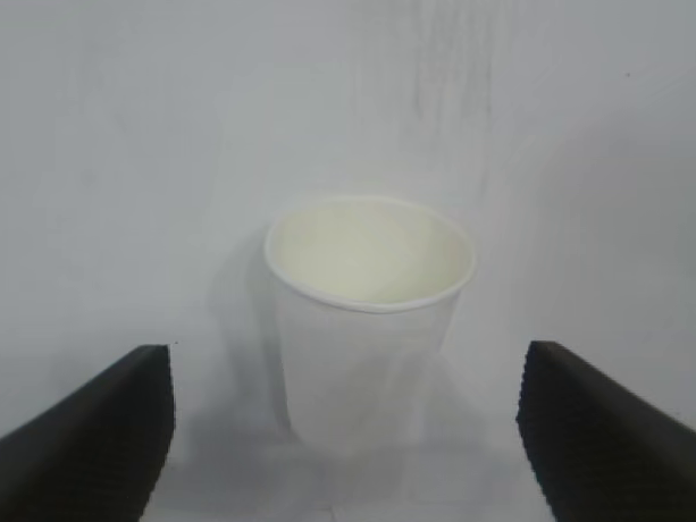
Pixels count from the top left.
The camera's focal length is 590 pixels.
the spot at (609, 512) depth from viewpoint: 9.0cm
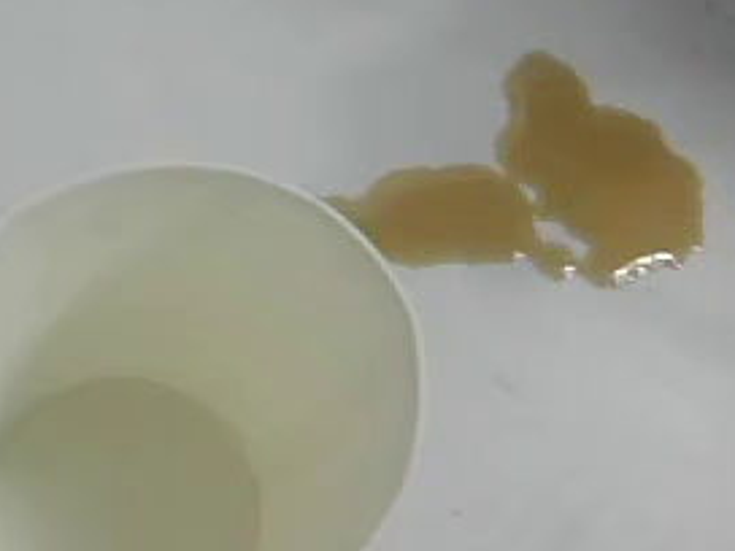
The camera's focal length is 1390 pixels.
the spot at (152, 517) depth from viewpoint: 27.2cm
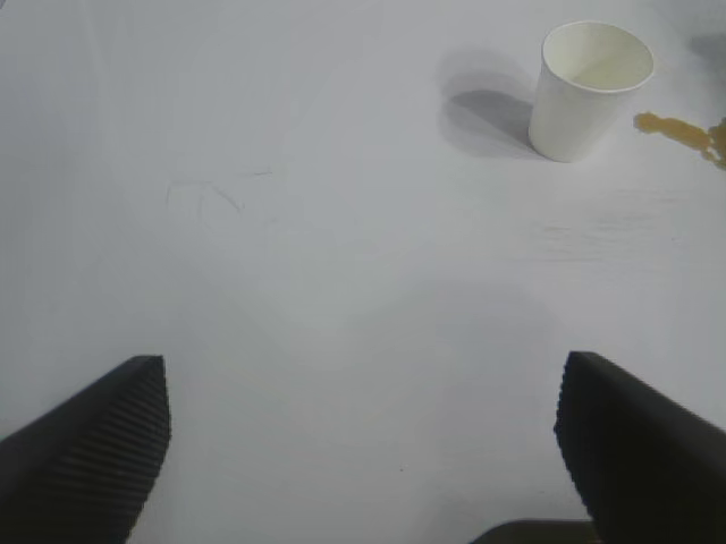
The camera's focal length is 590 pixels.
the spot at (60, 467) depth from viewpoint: 8.3cm
